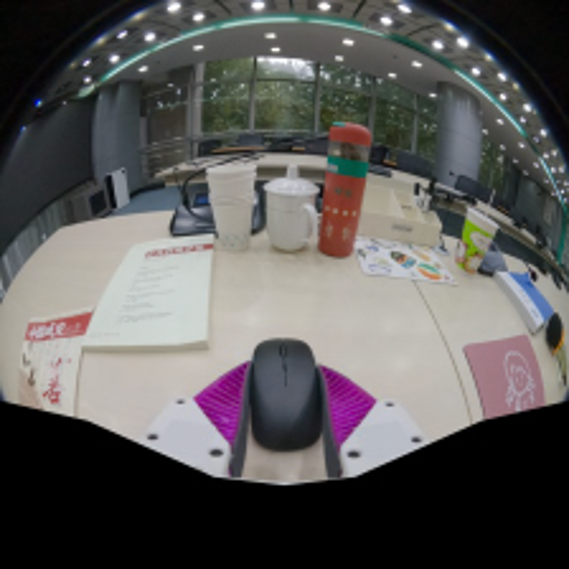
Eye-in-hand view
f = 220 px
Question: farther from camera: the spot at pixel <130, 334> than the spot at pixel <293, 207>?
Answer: no

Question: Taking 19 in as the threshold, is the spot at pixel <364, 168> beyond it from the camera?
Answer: no

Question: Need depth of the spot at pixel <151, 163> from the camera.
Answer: That's 156.0 in.

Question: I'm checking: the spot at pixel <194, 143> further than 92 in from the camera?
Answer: yes

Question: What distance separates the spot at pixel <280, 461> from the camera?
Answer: 5.2 in, roughly.

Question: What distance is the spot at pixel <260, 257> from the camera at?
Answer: Looks like 14.3 in.

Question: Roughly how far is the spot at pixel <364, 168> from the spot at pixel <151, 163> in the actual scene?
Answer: Close to 220.8 in.

